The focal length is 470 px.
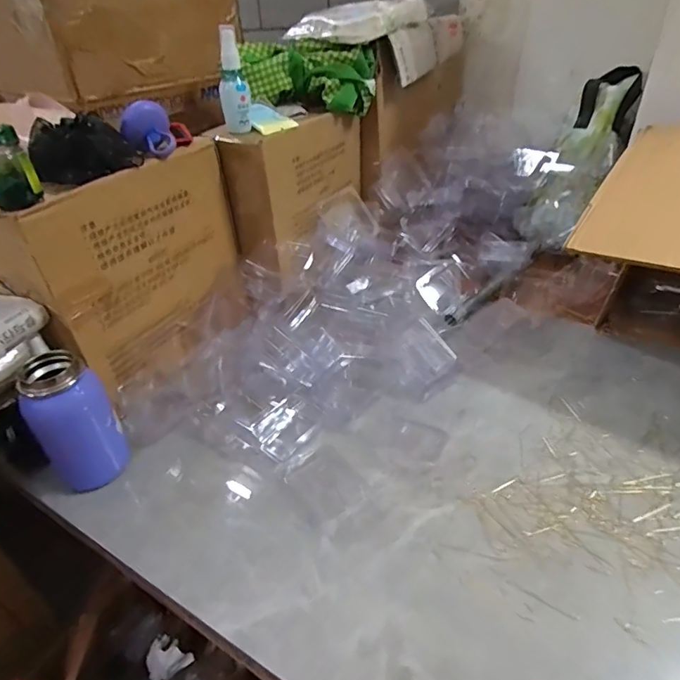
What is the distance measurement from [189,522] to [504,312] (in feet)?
1.69

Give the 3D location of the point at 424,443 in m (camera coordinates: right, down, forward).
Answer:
(0.096, 0.118, 0.536)

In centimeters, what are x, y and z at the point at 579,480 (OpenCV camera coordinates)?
(24.7, 14.5, 48.7)

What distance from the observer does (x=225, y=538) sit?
45.1cm

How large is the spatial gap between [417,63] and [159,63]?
43.0cm

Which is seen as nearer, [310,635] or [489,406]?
[310,635]

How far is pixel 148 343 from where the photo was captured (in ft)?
2.00

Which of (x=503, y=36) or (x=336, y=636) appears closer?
(x=336, y=636)

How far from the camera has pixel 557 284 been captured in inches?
30.61

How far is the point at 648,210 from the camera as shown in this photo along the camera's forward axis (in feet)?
1.84

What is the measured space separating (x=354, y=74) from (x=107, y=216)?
44.0 centimetres

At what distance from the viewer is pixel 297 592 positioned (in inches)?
16.03

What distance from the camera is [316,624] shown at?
0.39 meters

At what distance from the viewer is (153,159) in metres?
0.56

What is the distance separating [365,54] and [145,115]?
14.28 inches

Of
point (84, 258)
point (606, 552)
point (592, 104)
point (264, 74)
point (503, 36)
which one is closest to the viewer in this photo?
point (606, 552)

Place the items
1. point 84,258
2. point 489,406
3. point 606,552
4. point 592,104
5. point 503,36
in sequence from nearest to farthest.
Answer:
point 606,552, point 84,258, point 489,406, point 592,104, point 503,36

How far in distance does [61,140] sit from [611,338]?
2.418ft

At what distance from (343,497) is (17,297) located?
412mm

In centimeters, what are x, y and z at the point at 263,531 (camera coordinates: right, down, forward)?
(-7.4, 18.5, 45.5)

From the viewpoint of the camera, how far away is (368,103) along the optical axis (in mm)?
777

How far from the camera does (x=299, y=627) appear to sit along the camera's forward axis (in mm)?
383

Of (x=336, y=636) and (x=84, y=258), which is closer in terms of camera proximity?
(x=336, y=636)
